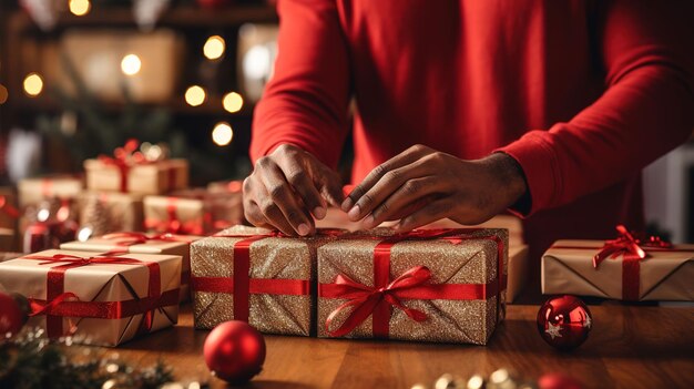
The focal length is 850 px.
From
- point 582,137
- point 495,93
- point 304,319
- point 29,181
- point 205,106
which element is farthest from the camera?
point 205,106

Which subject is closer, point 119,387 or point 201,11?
point 119,387

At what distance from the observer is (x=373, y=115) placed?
5.25 ft

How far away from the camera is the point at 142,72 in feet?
10.2

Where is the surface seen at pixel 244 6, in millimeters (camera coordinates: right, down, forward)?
(-384, -705, 3168)

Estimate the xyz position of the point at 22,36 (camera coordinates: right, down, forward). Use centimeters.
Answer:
(-125, -61, 327)

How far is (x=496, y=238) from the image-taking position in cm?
103

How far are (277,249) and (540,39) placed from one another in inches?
27.4

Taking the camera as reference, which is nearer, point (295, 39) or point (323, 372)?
point (323, 372)

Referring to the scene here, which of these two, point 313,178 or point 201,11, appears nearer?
point 313,178

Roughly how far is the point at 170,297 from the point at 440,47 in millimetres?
725

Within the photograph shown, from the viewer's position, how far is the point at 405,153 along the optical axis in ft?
3.64

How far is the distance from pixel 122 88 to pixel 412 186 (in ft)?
7.13

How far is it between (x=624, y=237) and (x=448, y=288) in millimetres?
303

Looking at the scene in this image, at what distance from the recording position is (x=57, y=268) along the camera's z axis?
99cm

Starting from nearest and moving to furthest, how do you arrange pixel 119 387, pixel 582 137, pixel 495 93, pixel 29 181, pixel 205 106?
1. pixel 119 387
2. pixel 582 137
3. pixel 495 93
4. pixel 29 181
5. pixel 205 106

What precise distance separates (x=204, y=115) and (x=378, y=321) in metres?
2.52

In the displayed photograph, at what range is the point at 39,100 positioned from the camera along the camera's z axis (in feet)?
10.6

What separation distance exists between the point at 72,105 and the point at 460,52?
74.5 inches

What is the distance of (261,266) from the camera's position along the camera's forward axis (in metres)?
1.03

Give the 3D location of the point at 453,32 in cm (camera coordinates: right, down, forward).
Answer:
(19, -29, 152)

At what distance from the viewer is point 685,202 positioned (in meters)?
3.69

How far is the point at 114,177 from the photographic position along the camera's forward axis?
6.93 feet
